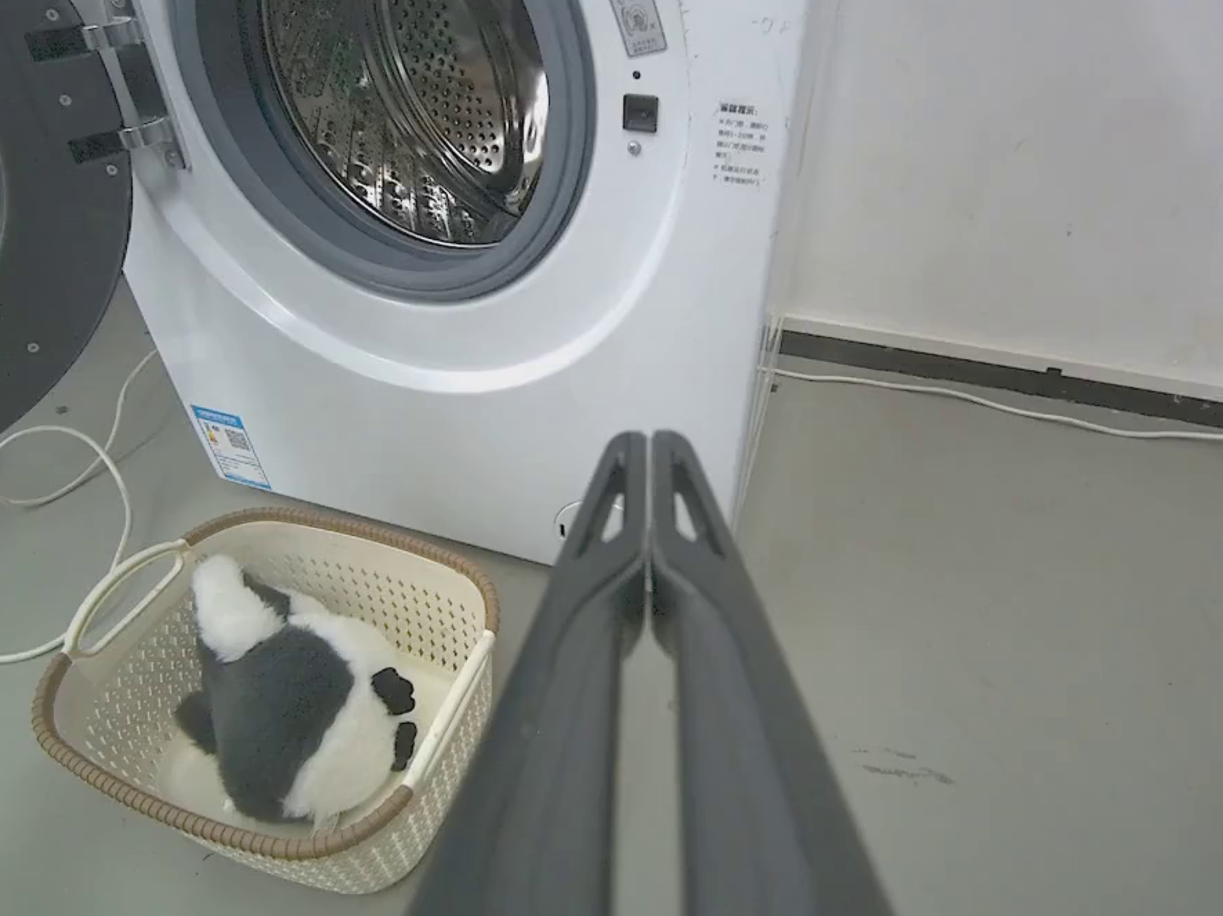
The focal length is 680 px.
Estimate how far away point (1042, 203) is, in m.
0.866
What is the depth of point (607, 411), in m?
0.560
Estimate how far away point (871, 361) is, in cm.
105.4
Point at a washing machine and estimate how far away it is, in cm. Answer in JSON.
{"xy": [418, 264], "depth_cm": 57.6}
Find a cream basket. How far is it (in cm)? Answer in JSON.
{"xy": [387, 579], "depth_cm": 60.4}
